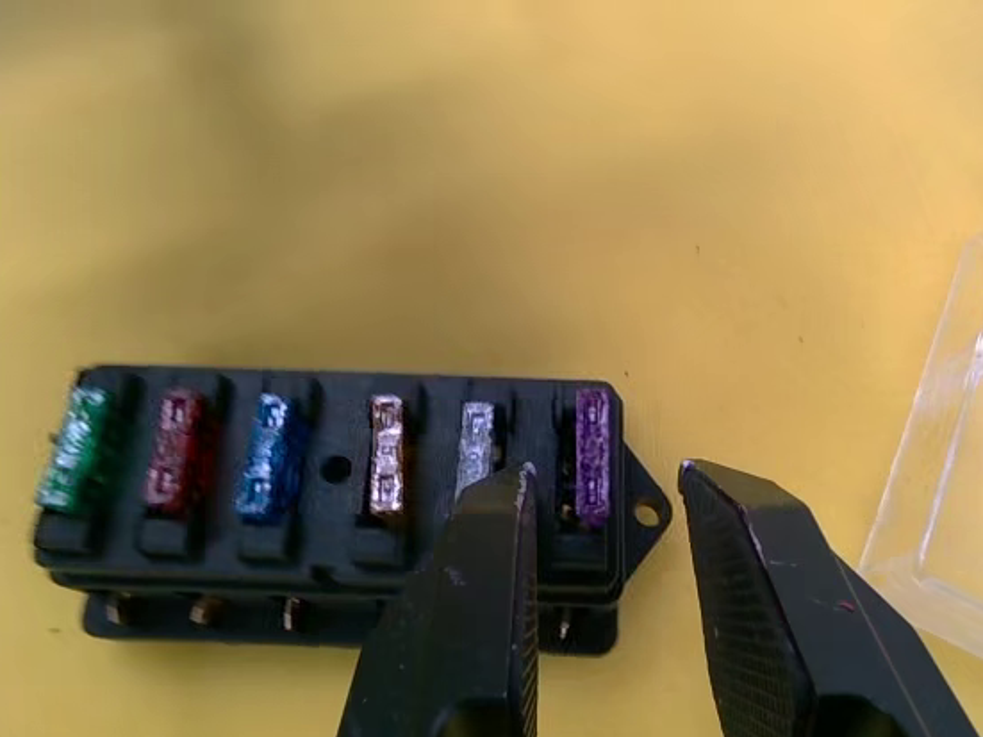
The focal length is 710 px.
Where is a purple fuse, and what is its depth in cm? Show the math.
Pixel: (593, 405)
Endpoints: (592, 388), (592, 525)
Span in the image = 525 - 388 = 137 px
Real span: about 2.3 cm
Depth = focal length * real span / span in the image = 710 * 2.3 / 137 = 11.9 cm
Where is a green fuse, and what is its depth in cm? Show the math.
Pixel: (74, 472)
Endpoints: (60, 512), (102, 389)
Span in the image = sqrt((102 - 60)^2 + (512 - 389)^2) = 130 px
Real span: about 2.0 cm
Depth = focal length * real span / span in the image = 710 * 2.0 / 130 = 10.9 cm
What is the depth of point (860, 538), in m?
0.134
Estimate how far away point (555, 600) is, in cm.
11.1
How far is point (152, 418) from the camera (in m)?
0.114
